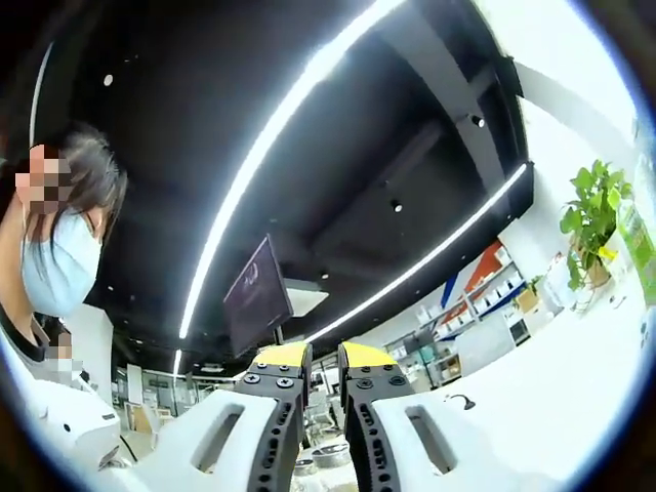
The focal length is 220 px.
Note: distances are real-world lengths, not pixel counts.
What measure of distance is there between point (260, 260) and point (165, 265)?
2870 mm

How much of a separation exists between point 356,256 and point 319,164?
1.725 meters

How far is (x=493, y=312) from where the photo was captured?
11.693ft

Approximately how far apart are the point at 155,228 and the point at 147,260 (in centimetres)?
77.3

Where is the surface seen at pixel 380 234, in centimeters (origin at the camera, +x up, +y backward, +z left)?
(16.4, -323.7, -83.9)

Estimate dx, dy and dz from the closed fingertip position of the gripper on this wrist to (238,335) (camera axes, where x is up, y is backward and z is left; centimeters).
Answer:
(-40.2, -82.9, 45.2)

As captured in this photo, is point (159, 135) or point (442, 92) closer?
point (159, 135)

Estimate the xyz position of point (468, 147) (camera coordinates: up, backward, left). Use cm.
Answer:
(130.4, -220.0, -190.5)

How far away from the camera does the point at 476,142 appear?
215.2 cm

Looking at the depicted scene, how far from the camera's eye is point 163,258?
2.581 m

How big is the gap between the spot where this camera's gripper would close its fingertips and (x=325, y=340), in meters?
6.025

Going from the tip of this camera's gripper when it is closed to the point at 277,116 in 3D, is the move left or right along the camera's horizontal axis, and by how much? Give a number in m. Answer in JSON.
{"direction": "left", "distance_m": 0.362}

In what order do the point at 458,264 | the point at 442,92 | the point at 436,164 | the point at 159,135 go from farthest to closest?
the point at 458,264 > the point at 436,164 > the point at 442,92 > the point at 159,135

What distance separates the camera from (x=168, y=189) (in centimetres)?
192.8

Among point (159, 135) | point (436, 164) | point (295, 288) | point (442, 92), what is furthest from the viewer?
point (295, 288)

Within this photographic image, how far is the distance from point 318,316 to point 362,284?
1343mm

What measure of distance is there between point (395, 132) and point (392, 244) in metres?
1.879

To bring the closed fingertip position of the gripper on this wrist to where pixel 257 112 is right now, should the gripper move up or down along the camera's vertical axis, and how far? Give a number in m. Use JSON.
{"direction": "up", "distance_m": 1.288}

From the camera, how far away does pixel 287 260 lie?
3201 mm

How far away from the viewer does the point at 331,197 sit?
2.586 m

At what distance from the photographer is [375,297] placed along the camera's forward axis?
4.130 meters

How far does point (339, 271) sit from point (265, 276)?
287.7cm

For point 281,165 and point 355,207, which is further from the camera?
point 355,207

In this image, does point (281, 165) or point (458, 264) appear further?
point (458, 264)

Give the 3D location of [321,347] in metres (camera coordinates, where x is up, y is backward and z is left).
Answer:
(-2.845, -5.490, 0.126)

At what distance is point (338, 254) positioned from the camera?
3.346 m

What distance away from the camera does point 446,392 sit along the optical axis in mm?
735
